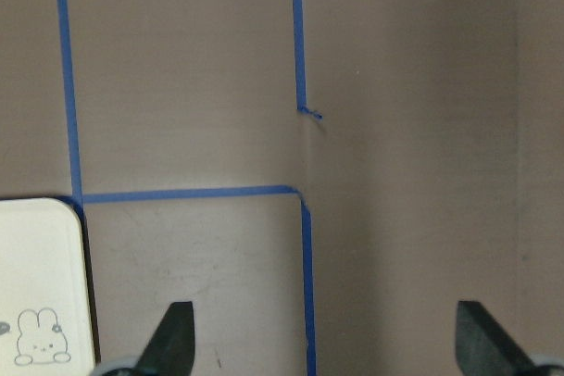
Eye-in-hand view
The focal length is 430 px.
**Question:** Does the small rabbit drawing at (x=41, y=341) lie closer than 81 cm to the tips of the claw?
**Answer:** yes

